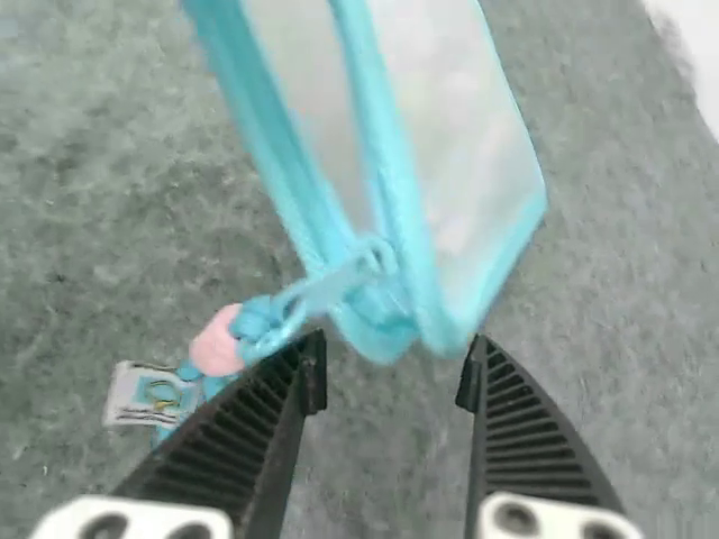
The range from the camera to the surface at [133, 90] is 21.5cm.
The surface at [101, 128] has a depth from the camera of 20.7cm.
The difference in camera distance, the surface at [108, 394] minus the surface at [518, 373], is 7.4cm.
The range from the camera to the surface at [140, 399] is 19.2cm.
The distance from the surface at [36, 341] to the surface at [140, 399] is 4.2cm.
The range from the camera to the surface at [62, 294] is 19.0cm.
